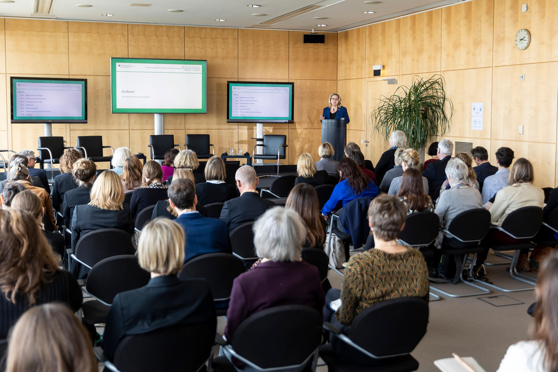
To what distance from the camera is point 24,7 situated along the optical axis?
922 cm

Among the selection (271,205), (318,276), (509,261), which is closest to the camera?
(318,276)

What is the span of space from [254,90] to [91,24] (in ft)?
12.4

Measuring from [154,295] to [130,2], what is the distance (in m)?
8.23

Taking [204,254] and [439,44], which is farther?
[439,44]

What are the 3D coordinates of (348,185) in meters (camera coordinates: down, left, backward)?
(-0.01, -0.70, -5.05)

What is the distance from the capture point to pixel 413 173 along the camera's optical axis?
4332 millimetres

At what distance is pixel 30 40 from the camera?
10.4 metres

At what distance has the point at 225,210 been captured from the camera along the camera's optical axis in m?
3.93

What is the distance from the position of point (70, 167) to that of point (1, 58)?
6.03 m

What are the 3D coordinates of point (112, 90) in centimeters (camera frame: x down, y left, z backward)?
(-204, 356, -1066)

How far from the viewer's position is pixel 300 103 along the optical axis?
1246 cm

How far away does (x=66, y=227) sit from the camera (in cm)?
467

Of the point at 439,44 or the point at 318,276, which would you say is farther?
the point at 439,44

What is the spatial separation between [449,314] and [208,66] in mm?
9101

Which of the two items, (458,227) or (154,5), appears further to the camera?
(154,5)

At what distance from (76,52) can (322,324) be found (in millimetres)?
10273

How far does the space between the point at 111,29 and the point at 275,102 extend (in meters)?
3.93

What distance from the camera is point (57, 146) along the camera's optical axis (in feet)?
31.5

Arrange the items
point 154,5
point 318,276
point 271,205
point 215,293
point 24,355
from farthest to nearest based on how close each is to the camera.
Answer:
point 154,5
point 271,205
point 215,293
point 318,276
point 24,355

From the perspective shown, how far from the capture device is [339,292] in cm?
285

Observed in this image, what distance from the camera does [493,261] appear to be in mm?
5582

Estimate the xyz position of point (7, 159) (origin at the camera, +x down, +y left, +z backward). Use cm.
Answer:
(-56, 574, -1055)
